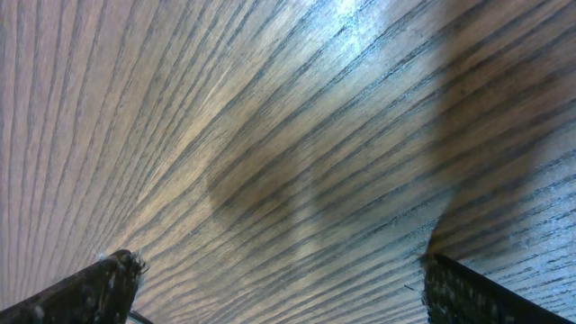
closer to camera: point (x=328, y=259) or point (x=40, y=241)? Answer: point (x=328, y=259)
From the camera's point of view, is point (x=263, y=245) more than 80mm away? True or false? Answer: true
Depth reading at point (x=157, y=31)? [millimeters] Answer: approx. 105mm
